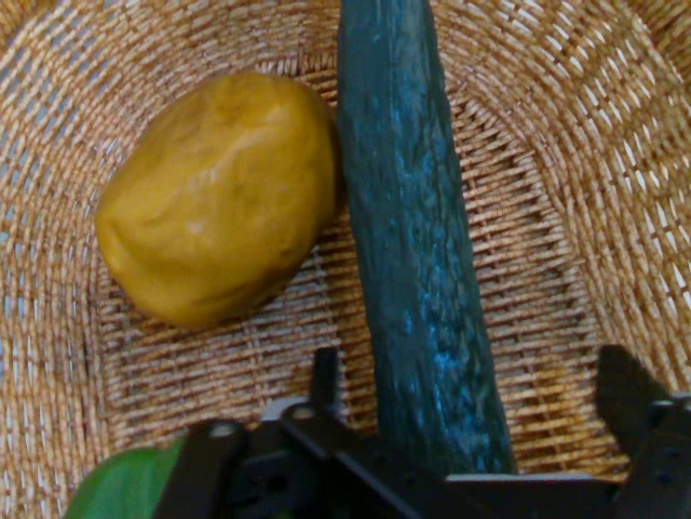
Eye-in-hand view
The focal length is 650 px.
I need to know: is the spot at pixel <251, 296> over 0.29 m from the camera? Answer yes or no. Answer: no
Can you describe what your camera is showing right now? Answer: I see the inside of a woven basket holding a lumpy yellow object, a long dark green cucumber and part of something bright green, with my black gripper at the bottom edge.
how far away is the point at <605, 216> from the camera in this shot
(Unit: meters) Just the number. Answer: 0.230
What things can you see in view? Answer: A woven basket, a cucumber, a lumpy yellow object, part of a bright green object and a black gripper.
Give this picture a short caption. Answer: Cucumber and yellow object in a woven basket
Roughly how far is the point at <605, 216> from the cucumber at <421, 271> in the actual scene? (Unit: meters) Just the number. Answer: 0.087
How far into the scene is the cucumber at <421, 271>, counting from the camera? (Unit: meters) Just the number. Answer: 0.181
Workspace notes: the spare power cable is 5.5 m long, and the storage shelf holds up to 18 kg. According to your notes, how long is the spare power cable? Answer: 5.5 m
